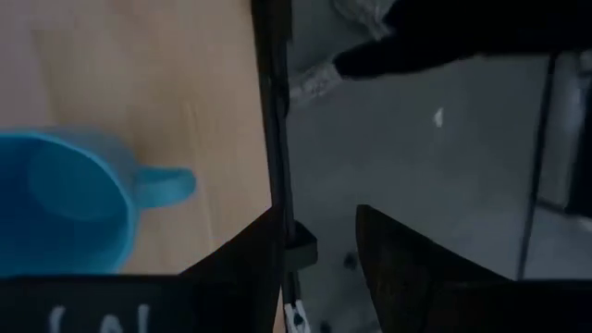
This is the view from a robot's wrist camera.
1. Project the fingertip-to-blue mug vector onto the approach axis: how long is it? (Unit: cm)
10.5
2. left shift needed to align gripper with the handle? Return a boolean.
True
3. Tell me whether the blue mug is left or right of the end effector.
left
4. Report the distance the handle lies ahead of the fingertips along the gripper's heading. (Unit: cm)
5.7
